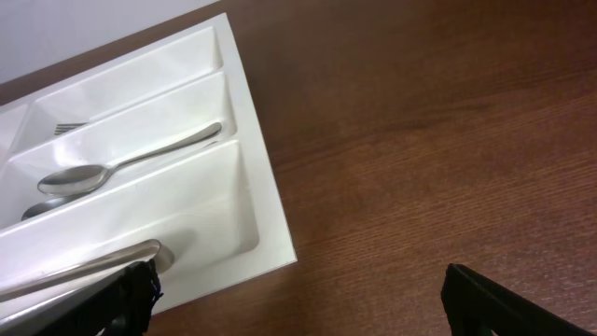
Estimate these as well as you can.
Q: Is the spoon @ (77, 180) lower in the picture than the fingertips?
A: No.
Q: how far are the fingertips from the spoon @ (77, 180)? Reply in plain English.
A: The fingertips are 12.2 inches from the spoon @ (77, 180).
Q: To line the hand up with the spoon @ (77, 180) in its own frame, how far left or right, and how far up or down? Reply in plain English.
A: The alignment correction needed for the spoon @ (77, 180) in the end effector's frame is 8.9 inches to the left and 2.7 inches down.
